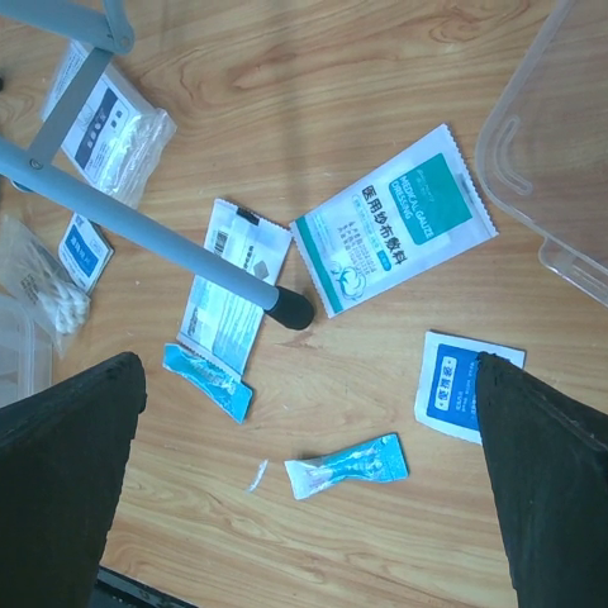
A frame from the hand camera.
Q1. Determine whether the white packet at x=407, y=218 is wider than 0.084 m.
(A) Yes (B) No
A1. (B)

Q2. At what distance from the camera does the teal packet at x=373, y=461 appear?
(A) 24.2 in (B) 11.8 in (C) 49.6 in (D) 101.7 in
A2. (B)

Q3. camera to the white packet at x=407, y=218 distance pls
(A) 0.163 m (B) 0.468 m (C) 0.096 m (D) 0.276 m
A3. (D)

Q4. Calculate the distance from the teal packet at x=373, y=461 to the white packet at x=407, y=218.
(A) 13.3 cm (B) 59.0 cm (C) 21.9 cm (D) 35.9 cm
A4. (A)

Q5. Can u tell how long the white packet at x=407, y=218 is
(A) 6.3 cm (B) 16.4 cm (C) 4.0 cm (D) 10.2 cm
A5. (D)

